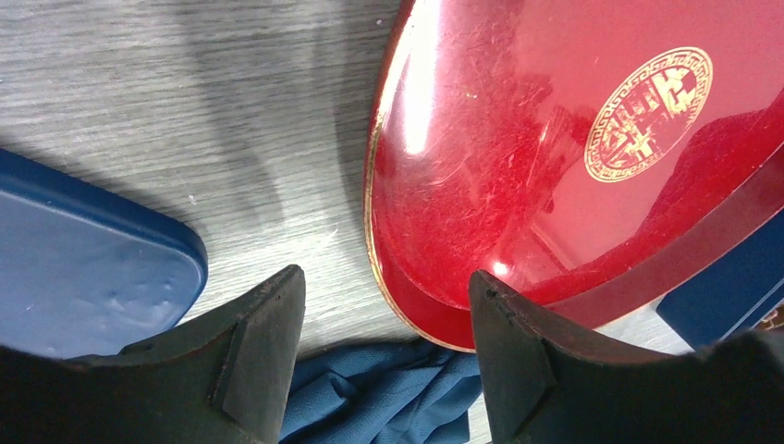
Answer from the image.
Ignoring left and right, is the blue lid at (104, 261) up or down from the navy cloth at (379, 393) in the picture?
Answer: up
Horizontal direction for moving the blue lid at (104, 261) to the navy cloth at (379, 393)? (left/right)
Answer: right
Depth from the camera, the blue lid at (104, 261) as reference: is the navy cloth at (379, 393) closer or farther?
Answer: farther
